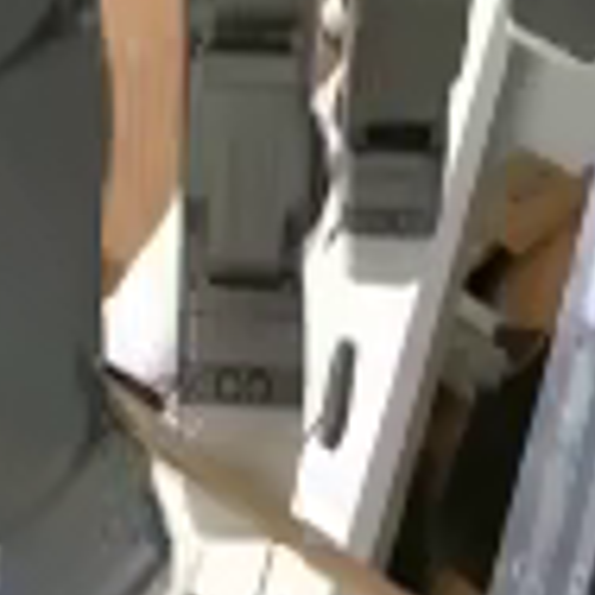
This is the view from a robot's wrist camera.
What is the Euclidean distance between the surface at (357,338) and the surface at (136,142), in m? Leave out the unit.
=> 1.869
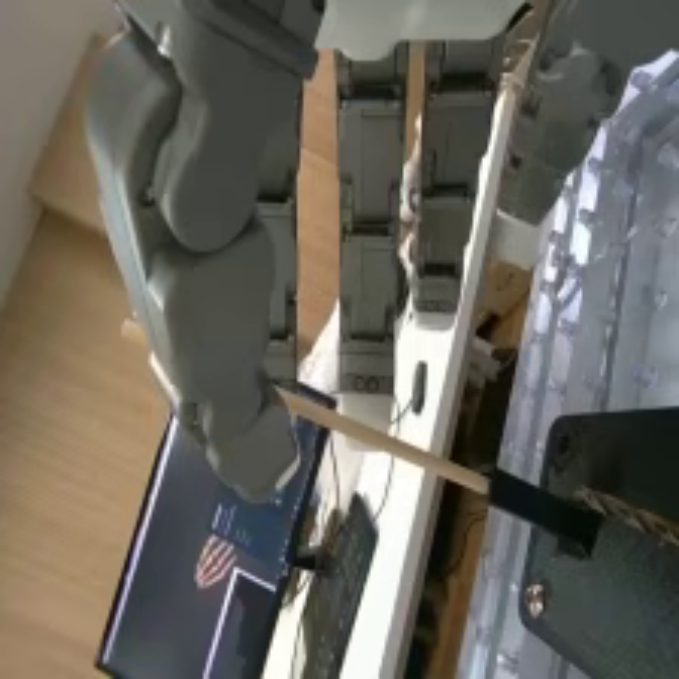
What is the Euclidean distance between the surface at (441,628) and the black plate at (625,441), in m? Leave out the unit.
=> 1.780
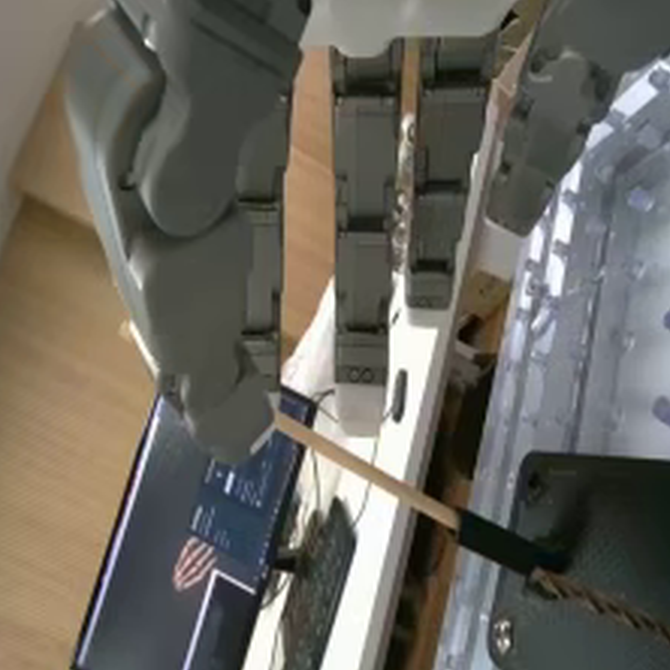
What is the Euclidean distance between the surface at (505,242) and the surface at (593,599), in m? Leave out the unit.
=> 0.620
